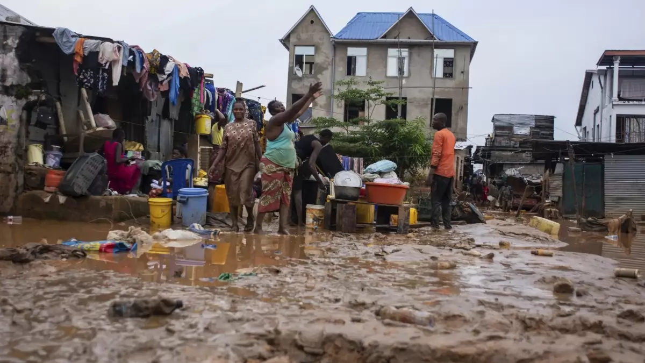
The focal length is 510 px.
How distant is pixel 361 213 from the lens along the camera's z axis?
26.7ft

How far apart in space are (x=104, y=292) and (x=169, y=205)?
4630mm

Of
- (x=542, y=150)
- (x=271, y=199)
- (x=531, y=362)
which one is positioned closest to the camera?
(x=531, y=362)

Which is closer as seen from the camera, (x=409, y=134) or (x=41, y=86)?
(x=41, y=86)

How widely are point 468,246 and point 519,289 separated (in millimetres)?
2445

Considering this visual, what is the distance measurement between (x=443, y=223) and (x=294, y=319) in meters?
6.43

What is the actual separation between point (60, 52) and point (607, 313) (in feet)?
32.1

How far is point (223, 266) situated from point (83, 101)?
7.40 metres

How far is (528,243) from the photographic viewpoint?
698cm

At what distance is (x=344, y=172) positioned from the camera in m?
7.74

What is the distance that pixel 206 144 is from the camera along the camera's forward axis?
14.0 m

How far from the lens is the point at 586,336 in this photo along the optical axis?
8.22 ft

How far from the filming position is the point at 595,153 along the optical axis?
54.3ft

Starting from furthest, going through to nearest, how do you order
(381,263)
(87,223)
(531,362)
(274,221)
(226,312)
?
(274,221) > (87,223) > (381,263) > (226,312) > (531,362)

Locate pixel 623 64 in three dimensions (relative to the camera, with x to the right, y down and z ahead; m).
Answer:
(16.30, -6.35, 27.81)

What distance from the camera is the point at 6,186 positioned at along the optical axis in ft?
27.3

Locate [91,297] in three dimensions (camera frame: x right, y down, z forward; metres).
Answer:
(-1.31, 0.66, 2.90)

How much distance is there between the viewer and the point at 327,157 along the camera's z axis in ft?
28.5

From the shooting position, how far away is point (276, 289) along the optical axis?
129 inches

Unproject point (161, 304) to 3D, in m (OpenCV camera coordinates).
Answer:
(-0.81, 0.61, 2.57)

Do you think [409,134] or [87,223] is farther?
[409,134]

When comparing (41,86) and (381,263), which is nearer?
(381,263)

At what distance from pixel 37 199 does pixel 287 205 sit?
4.29 metres
